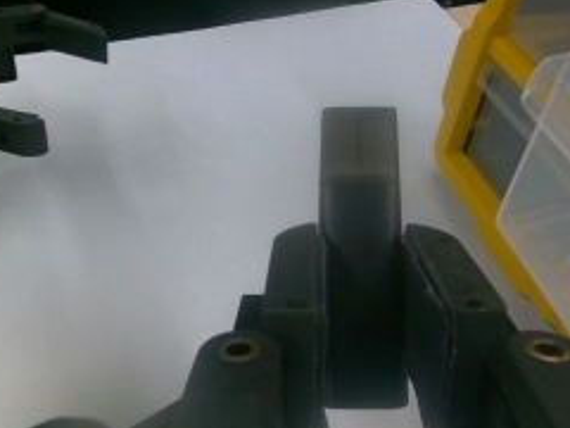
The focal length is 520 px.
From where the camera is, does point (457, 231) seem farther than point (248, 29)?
No

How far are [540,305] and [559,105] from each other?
0.200m

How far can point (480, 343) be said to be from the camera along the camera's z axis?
0.068 metres

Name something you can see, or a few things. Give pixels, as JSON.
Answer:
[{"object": "small black block", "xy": [359, 165]}]

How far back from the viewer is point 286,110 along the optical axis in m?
0.445

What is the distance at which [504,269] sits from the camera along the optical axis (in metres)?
0.332

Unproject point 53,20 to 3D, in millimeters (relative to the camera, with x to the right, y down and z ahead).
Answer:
(-144, -120, 334)

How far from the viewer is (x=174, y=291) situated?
331 mm

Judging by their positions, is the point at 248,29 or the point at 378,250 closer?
the point at 378,250

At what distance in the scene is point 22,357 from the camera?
0.303 meters

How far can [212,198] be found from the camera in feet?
1.253

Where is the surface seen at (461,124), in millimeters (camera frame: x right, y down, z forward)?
(124, -62, 356)

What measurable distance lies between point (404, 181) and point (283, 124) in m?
0.112

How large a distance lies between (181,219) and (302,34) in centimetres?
25.4

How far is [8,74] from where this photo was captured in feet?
1.165

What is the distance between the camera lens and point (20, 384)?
0.293m

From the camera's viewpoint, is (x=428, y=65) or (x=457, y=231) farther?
(x=428, y=65)

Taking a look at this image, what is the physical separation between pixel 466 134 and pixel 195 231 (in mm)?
202
